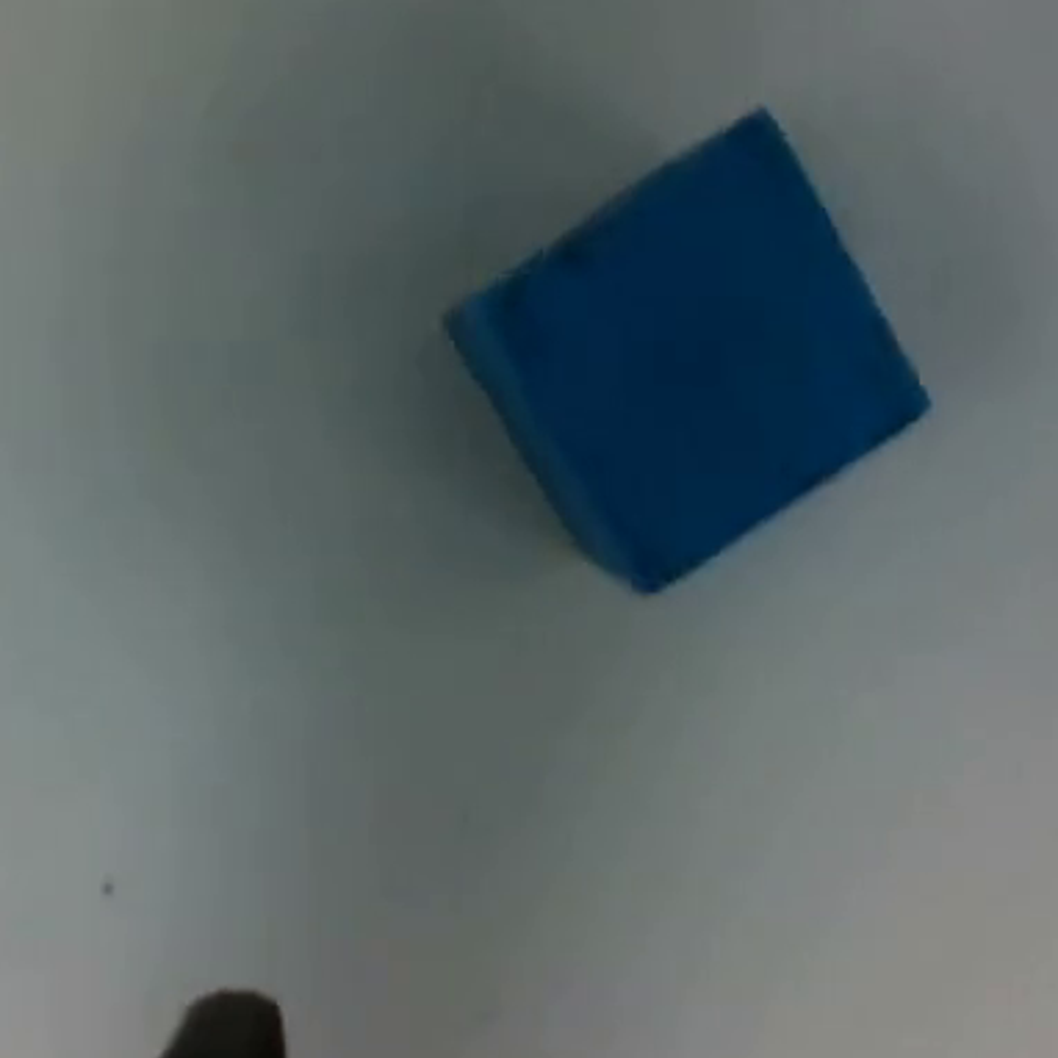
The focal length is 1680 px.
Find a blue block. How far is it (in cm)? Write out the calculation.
Position in the image: (693, 347)
Edges: (597, 215), (789, 503)
Size in the image = sqrt((789 - 597)^2 + (503 - 215)^2) = 346 px
Actual size: about 4.9 cm
Depth = focal length * actual size / size in the image = 1680 * 4.9 / 346 = 23.8 cm
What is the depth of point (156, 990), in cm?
29.5
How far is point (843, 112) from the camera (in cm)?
28.3
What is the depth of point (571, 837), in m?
0.297
